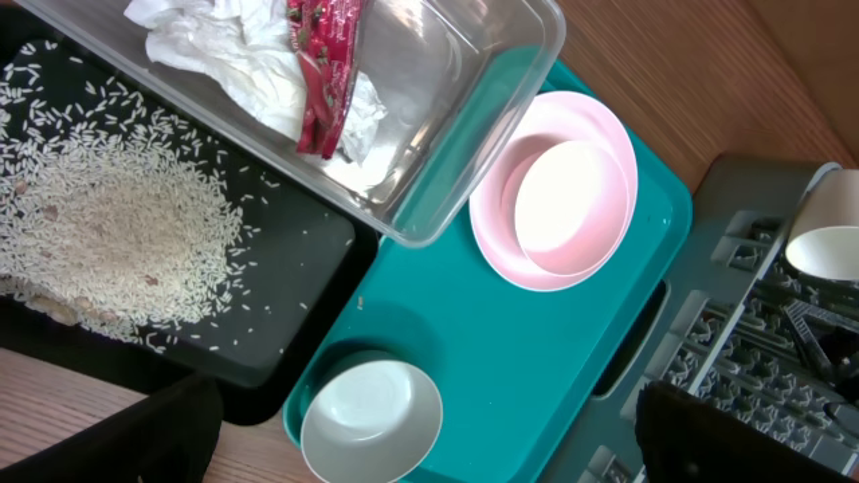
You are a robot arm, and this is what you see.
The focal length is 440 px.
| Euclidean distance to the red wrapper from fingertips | 26.9 cm |
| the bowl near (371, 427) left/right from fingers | 5.7 cm to the left |
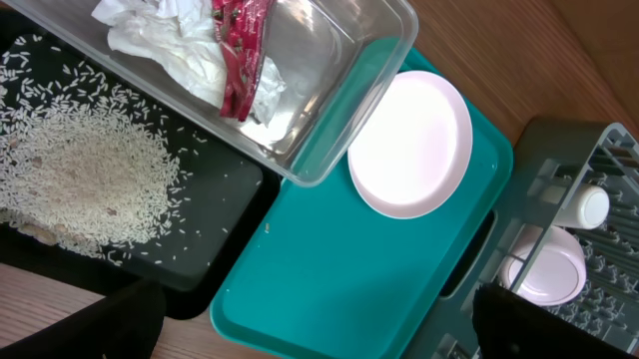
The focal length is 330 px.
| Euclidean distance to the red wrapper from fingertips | 27.0 cm |
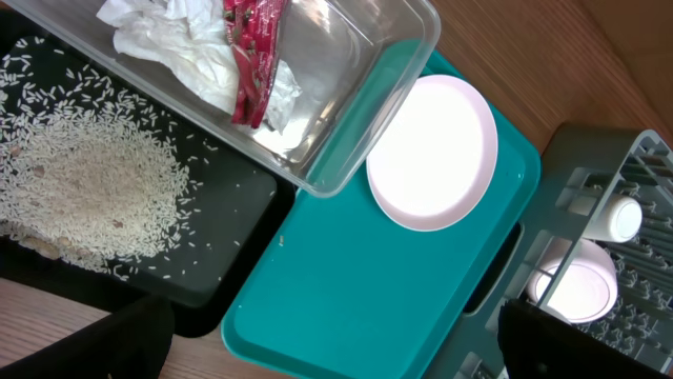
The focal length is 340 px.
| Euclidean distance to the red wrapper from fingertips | 27.0 cm |
